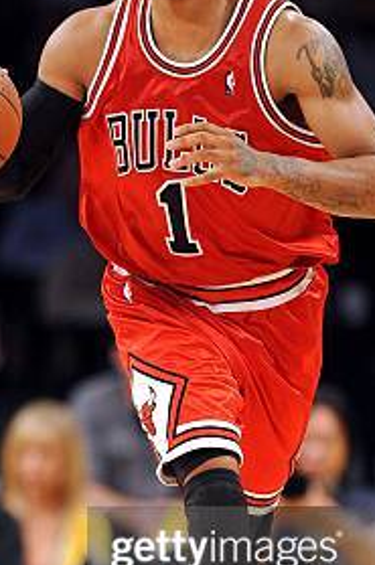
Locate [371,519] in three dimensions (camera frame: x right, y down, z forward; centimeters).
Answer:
(74, 96, 1777)

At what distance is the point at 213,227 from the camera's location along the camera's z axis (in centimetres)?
1072

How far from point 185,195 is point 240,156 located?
1.25 meters

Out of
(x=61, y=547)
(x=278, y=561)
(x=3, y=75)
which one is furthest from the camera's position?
(x=61, y=547)

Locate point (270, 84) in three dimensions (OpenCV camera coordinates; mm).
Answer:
(199, -475, 10565)

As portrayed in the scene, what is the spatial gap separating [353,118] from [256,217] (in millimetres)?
612

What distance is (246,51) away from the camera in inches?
417

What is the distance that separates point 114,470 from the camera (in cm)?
1924

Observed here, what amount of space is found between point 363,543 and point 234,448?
7762 mm

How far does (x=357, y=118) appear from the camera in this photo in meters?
10.3

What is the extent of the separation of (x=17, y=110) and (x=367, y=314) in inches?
514

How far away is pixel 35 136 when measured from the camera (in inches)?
426

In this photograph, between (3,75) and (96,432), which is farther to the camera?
(96,432)

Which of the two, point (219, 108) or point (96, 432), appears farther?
point (96, 432)

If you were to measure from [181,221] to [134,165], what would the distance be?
7.0 inches

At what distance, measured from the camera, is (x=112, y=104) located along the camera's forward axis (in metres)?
10.7

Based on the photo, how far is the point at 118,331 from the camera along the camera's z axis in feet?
35.9

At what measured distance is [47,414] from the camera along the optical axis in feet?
60.0

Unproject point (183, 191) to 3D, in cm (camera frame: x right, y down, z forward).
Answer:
(-1, -22, 1062)

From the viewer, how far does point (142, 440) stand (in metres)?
19.1

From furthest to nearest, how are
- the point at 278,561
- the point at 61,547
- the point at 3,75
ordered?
the point at 61,547 > the point at 278,561 > the point at 3,75

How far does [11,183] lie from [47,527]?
794 centimetres
